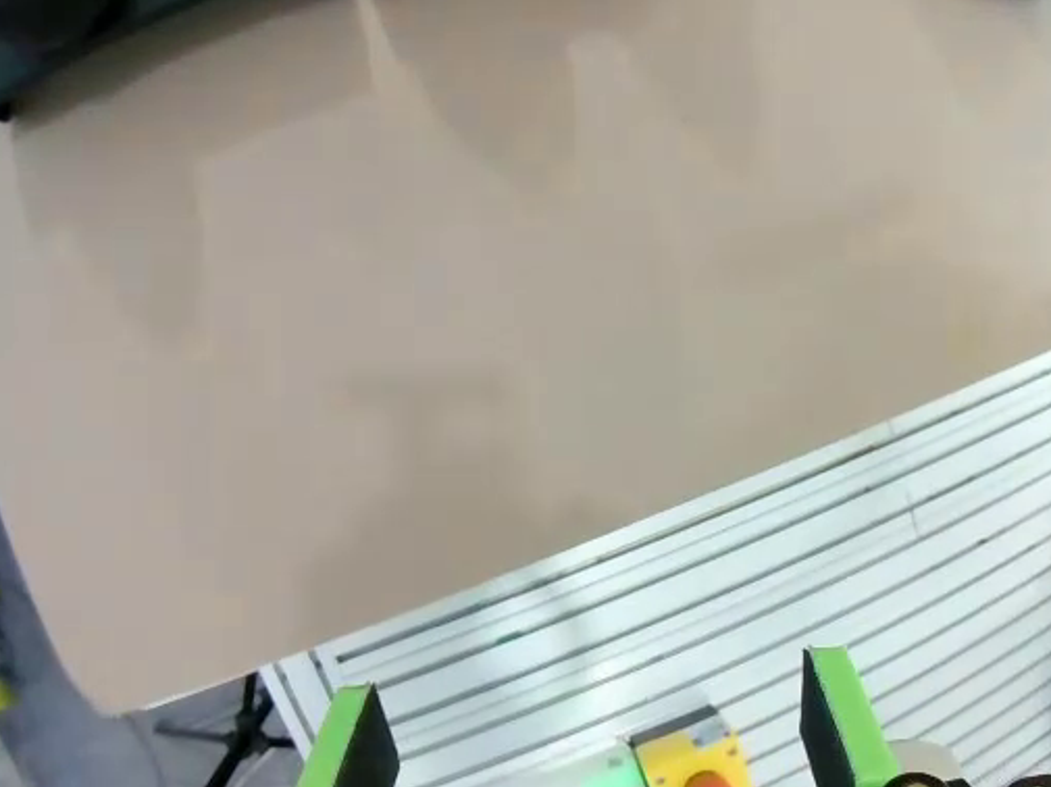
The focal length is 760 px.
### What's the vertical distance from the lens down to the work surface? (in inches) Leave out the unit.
15.8

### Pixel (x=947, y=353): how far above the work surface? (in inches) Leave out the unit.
0.0

